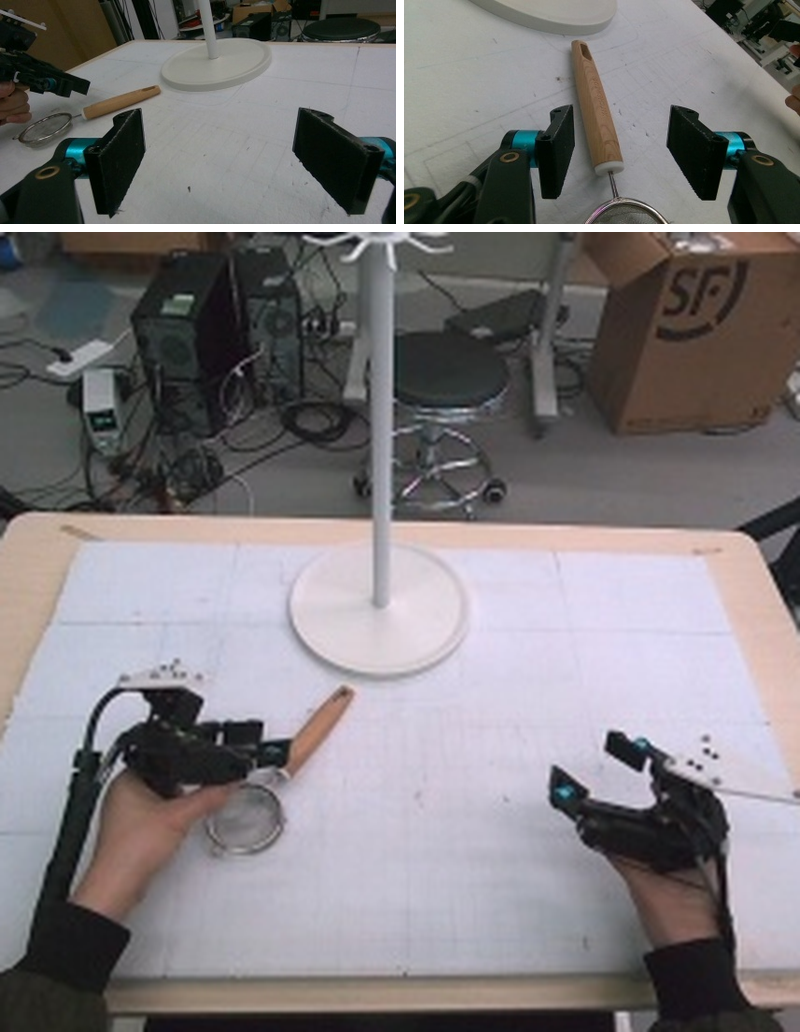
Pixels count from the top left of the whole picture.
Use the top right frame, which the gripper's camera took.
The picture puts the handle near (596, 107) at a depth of 14.9 cm.
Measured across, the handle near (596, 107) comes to 2.0 cm.
